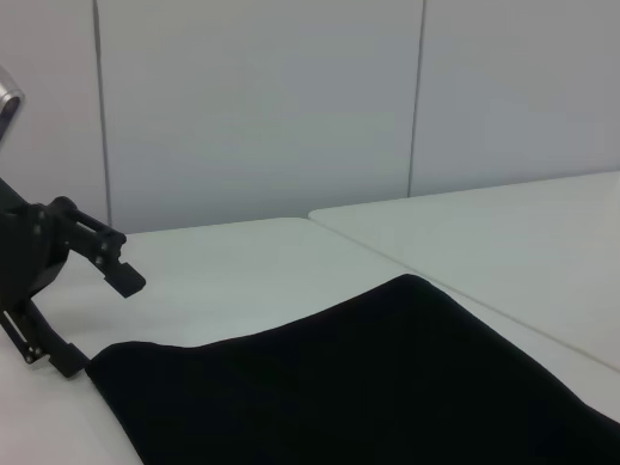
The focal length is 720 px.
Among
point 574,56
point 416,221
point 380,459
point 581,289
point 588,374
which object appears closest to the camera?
point 380,459

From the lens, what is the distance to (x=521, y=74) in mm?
1020

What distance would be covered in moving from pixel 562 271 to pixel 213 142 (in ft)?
1.373

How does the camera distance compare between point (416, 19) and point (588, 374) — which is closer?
point (588, 374)

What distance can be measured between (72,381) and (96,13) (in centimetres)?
45.1

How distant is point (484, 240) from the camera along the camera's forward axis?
2.575ft

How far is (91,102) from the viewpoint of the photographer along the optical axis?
2.598 ft

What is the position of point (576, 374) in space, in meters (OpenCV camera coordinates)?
(0.178, 0.095, 0.485)

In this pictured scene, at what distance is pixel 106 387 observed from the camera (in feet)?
1.448

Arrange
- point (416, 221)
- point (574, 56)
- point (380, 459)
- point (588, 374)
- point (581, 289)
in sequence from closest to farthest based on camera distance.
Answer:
point (380, 459) < point (588, 374) < point (581, 289) < point (416, 221) < point (574, 56)

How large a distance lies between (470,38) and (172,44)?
15.69 inches

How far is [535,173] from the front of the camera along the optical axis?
108.9cm

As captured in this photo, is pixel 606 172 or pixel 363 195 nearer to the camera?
pixel 363 195

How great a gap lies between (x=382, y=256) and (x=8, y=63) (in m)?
0.428

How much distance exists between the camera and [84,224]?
461mm

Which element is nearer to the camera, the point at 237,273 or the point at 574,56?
the point at 237,273

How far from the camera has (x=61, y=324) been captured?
54.8 cm

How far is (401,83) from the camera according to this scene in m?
0.943

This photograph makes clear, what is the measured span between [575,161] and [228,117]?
0.562 metres

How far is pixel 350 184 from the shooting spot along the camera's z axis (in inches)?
37.70

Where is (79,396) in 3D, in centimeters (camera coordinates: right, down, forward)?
(-14.2, 10.1, 44.7)

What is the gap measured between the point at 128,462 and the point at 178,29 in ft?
1.804

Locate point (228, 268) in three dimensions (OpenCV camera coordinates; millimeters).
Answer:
(-77, 34, 680)
